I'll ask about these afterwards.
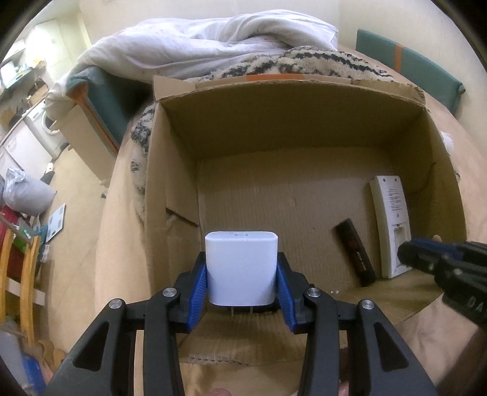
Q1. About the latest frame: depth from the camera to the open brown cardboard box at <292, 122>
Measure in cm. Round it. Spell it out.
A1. Seventeen centimetres.

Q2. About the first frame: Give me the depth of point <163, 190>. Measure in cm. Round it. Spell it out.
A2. Twelve centimetres.

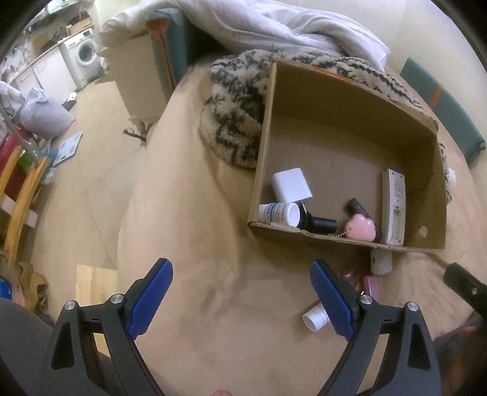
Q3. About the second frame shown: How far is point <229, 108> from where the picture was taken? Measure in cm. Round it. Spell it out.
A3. Twenty-four centimetres.

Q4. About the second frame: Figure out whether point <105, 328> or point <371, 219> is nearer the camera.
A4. Point <105, 328>.

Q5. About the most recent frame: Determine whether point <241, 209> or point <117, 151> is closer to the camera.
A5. Point <241, 209>.

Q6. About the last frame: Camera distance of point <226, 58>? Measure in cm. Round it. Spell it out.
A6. Thirty-six centimetres.

